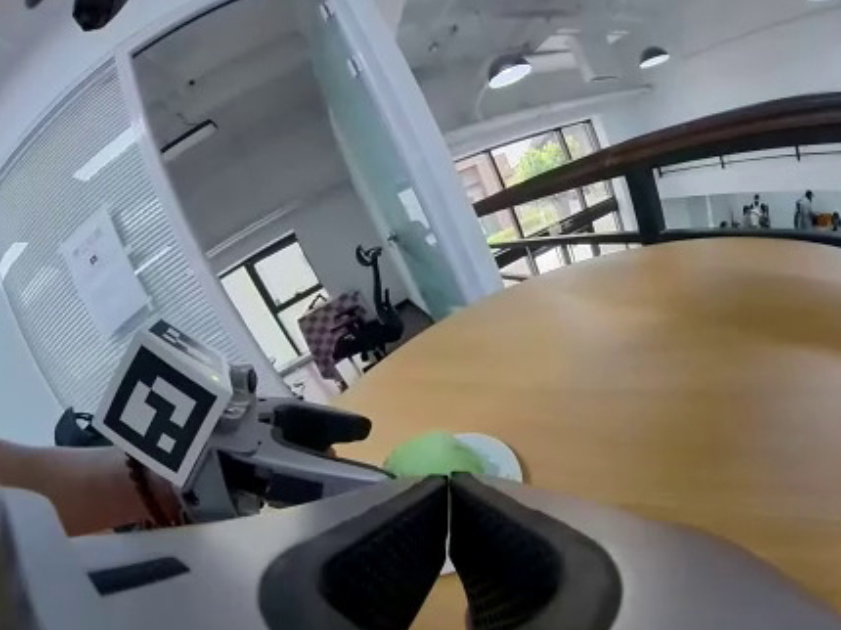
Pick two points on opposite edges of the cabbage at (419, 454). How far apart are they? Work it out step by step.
Physical size ~ 7.7 cm
Endpoints: (387, 457), (473, 451)
Size in pixels = sqrt((473 - 387)**2 + (457 - 451)**2) = 86 px
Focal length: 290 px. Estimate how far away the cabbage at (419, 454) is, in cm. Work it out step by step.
Depth = focal length * physical size / size in pixels = 290 * 7.7 / 86 = 26.0 cm
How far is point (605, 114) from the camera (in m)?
4.557
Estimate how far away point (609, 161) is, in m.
0.623
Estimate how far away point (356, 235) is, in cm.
381.4
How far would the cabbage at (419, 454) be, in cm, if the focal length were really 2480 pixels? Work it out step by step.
Depth = focal length * physical size / size in pixels = 2480 * 7.7 / 86 = 222.0 cm
